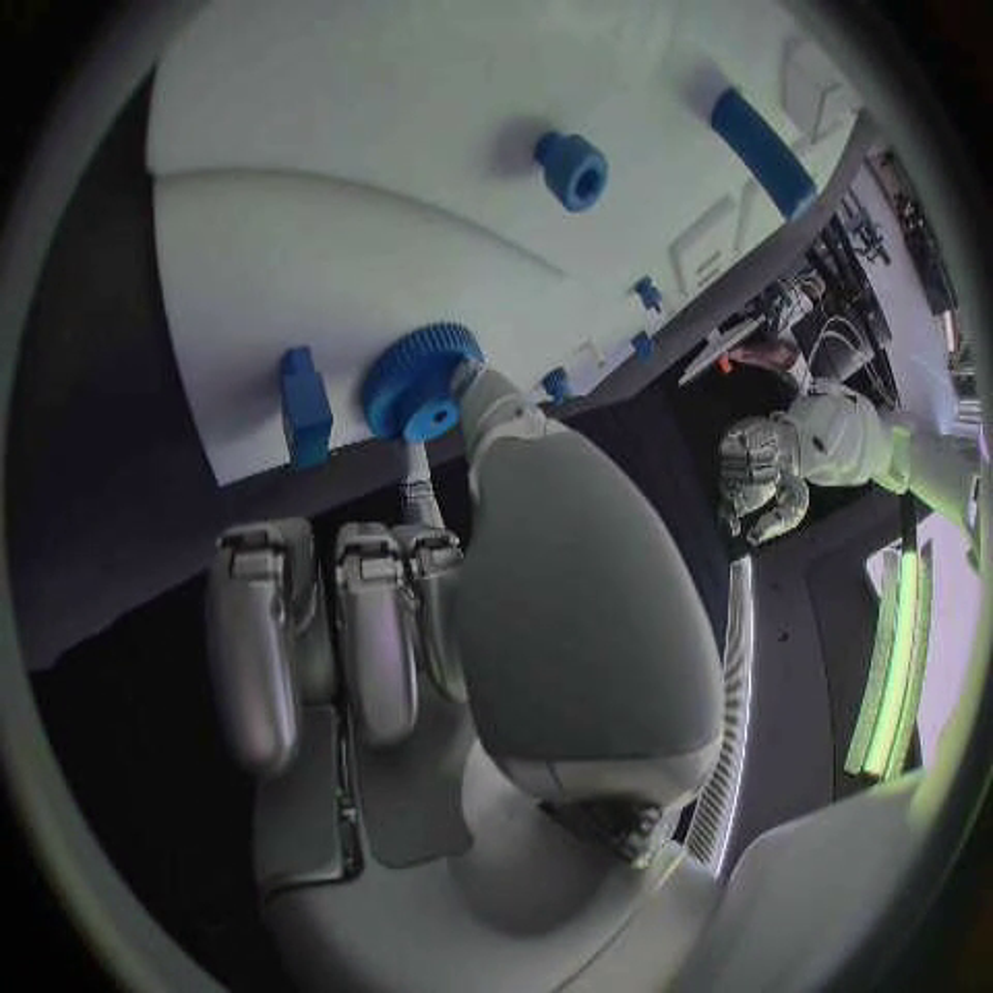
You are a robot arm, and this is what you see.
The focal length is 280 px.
Question: Where would you grab the small blue block at (309,418), its right or left side, to pull it in toward the middle of the image?
Answer: right

Question: A robot ignoring depth compares the image sizes of the blue knurled wheel and the small blue block at (309,418). Would it overestimate or underestimate the true size of the small blue block at (309,418) relative to the blue knurled wheel?
Answer: overestimate

Question: If the blue knurled wheel and the small blue block at (309,418) were lined up directly in front of the lens without changing how far each is from it, which would stay fully visible, the small blue block at (309,418) or the blue knurled wheel?
Answer: the small blue block

